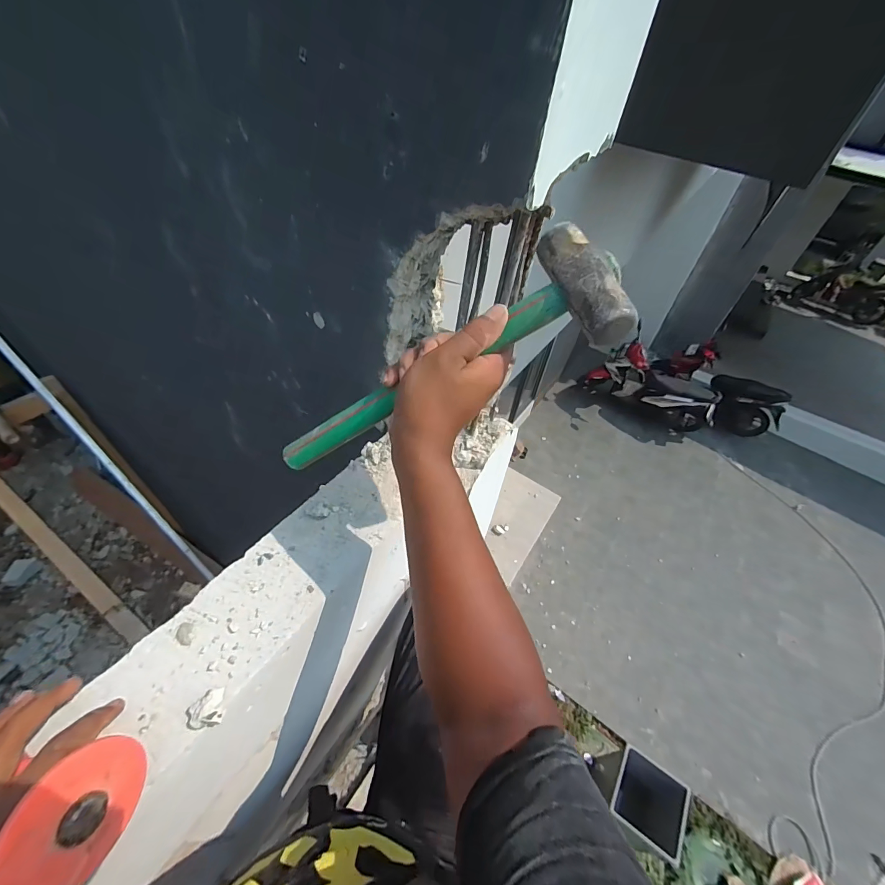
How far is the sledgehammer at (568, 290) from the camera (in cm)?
31.1
